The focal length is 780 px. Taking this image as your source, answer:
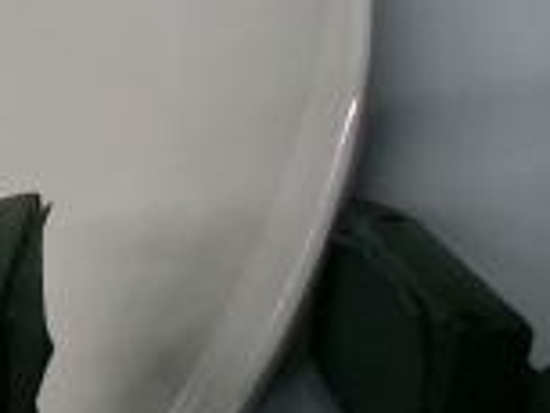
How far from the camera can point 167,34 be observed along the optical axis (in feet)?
0.457

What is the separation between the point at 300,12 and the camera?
114 mm

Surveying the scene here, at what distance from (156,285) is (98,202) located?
25 mm

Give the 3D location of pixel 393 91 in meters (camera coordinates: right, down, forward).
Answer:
(0.017, -0.017, 0.123)

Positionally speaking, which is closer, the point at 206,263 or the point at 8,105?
the point at 206,263

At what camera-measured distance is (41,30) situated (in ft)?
0.535

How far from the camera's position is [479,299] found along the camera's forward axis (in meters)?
0.076

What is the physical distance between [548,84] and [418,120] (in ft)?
0.056

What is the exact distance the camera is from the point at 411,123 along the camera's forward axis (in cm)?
12.1

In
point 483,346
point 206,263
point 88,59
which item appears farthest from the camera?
point 88,59

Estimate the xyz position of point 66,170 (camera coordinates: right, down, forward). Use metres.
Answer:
(-0.040, -0.007, 0.144)

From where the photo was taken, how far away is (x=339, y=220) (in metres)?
0.093

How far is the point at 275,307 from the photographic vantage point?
9.1cm

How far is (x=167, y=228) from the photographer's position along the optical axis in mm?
120

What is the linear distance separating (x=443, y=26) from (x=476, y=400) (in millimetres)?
68

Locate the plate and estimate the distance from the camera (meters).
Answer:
(37, 70), 0.160 meters

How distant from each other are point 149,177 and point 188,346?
0.033m

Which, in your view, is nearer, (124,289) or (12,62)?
(124,289)
